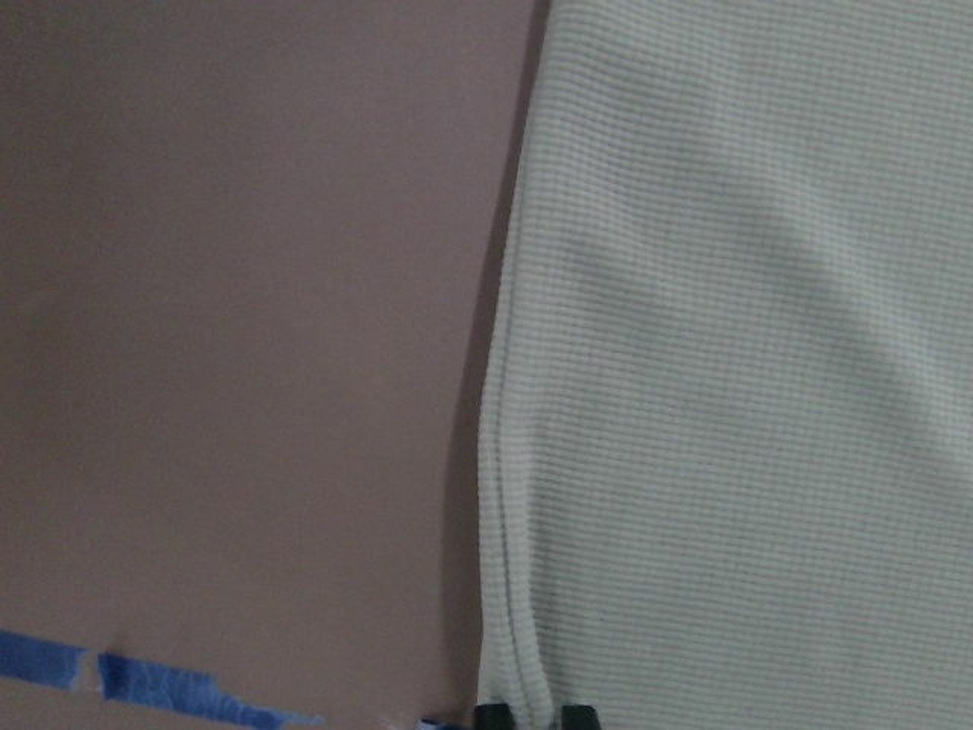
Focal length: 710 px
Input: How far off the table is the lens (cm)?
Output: 15.7
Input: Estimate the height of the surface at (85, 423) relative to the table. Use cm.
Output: 0.0
